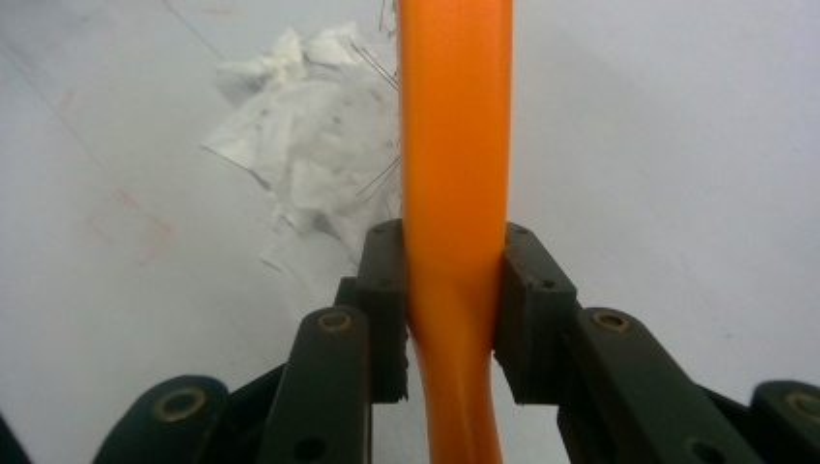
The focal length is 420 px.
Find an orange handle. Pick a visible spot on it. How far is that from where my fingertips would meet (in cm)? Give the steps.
Where the fingertips would meet: at (442, 256), depth ~ 11.2 cm
Orange handle: at (453, 31), depth ~ 7.7 cm
Forward = object depth - fingertip depth = 7.7 - 11.2 = -3.5 cm
Right of the fingertips ~ -0.1 cm
Down from the fingertips ~ -4.3 cm
Distance = sqrt(forward**2 + right**2 + down**2) = sqrt((-3.5)**2 + (-0.1)**2 + (-4.3)**2) = 5.5 cm
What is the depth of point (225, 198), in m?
0.22
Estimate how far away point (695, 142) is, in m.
0.22
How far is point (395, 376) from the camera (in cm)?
7.9
